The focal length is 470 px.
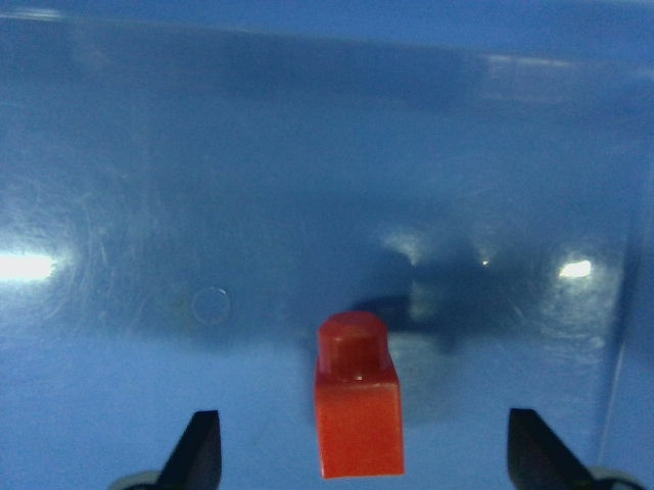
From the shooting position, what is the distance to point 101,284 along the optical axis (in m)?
0.197

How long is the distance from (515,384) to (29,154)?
0.730ft

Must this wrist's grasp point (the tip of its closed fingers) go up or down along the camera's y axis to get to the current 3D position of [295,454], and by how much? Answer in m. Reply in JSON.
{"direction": "down", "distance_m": 0.035}

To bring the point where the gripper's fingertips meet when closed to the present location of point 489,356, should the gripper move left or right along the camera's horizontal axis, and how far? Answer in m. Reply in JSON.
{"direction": "right", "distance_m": 0.056}

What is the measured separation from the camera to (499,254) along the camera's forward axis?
0.634ft

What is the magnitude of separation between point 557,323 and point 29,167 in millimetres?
226

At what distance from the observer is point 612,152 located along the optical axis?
0.611 ft

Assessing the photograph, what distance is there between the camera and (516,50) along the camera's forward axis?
17.7 centimetres

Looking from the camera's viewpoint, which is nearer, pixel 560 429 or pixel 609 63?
pixel 609 63

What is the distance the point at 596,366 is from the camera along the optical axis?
0.201 metres

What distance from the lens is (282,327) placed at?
0.656 feet

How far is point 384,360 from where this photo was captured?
0.585 feet

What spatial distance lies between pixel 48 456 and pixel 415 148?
21.0 centimetres

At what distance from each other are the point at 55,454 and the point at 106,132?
0.145m

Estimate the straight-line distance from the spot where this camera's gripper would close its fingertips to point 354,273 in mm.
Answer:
58

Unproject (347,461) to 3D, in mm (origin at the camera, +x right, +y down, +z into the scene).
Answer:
(6, 81, 175)

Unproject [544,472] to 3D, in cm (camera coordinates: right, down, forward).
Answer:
(5.4, 5.8, 12.0)

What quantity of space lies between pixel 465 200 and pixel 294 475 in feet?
0.465

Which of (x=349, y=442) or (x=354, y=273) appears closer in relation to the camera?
(x=349, y=442)

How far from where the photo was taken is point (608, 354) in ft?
0.657

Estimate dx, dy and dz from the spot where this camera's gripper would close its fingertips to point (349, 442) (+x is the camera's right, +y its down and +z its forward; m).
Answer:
(-0.005, 0.014, 0.013)

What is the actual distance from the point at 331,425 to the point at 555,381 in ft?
0.331

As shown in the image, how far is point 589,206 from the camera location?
190 mm

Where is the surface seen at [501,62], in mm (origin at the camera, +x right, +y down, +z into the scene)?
(65, -69, 180)

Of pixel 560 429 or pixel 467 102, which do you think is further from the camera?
pixel 560 429
